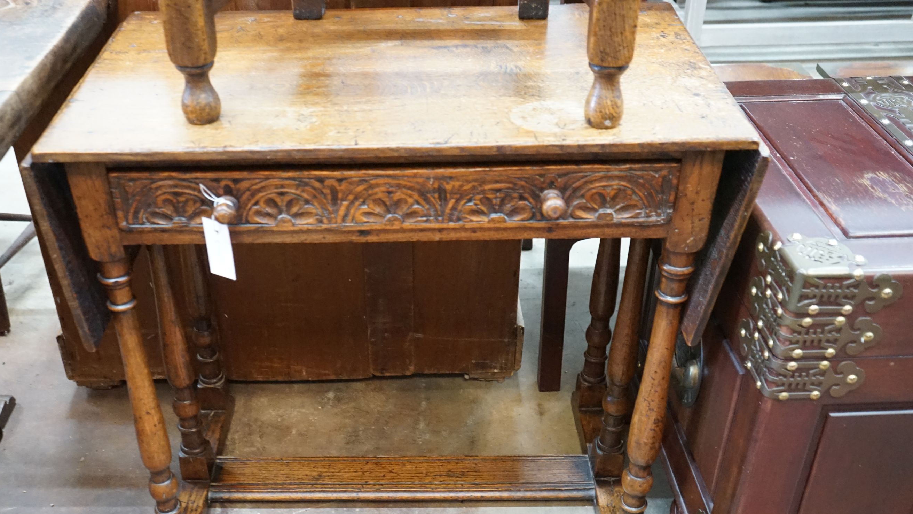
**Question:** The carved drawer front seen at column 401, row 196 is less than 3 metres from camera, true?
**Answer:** yes

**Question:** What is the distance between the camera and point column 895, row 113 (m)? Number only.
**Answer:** 1.65

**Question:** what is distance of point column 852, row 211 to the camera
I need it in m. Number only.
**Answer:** 1.45

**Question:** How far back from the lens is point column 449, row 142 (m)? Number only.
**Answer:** 1.38

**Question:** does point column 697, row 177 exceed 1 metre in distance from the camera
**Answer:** yes

